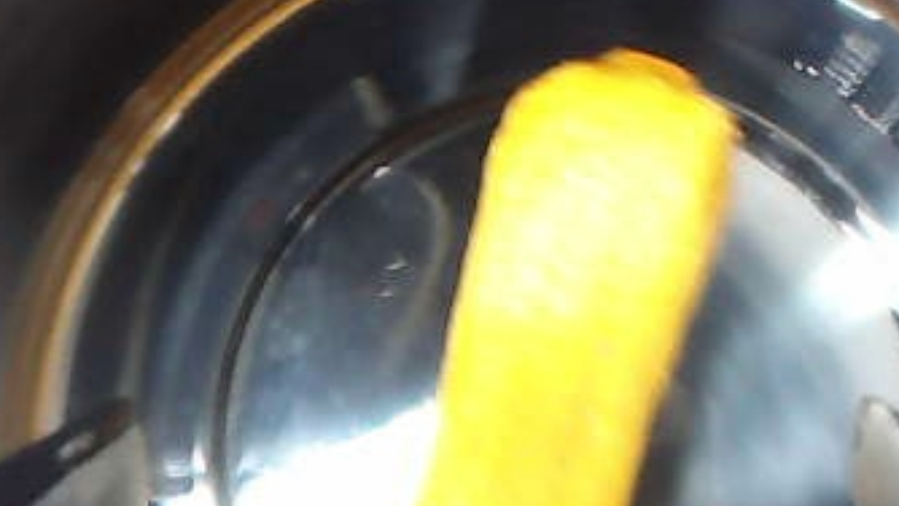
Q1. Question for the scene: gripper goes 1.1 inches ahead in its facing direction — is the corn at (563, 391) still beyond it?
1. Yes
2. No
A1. 1. Yes

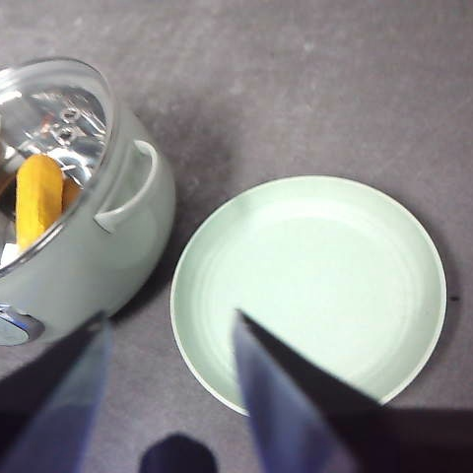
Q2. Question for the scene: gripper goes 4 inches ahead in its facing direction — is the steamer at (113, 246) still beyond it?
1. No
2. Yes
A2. 2. Yes

